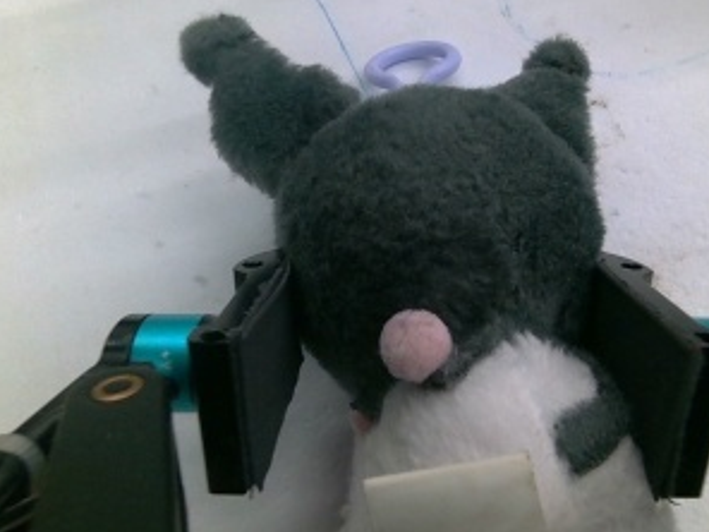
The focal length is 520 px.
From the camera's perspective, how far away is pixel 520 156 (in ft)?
0.253

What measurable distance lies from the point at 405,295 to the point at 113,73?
14.0cm

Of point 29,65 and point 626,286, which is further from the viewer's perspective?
point 29,65

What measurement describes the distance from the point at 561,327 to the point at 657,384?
16 millimetres

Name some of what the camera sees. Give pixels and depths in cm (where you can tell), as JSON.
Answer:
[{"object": "white tag", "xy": [453, 509], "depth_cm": 6.1}, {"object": "lilac ring", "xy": [413, 61]}, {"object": "dark grey plush toy", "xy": [441, 228], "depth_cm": 7.3}]

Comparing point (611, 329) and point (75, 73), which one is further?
point (75, 73)

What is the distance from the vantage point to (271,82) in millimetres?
91

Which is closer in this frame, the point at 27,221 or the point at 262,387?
the point at 262,387

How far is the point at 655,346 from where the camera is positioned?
0.228 feet

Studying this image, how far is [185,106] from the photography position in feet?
0.520

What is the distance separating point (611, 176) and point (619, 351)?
0.246 feet

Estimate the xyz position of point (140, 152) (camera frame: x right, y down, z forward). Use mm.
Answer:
(-62, -33, 153)

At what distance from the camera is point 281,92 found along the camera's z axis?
0.091 metres

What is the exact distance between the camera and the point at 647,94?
14.5 cm

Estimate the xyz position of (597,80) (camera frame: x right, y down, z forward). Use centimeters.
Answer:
(7.2, -5.5, 14.8)

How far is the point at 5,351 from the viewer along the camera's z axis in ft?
0.438

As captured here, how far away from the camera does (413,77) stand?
0.506ft

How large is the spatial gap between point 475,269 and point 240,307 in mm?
34
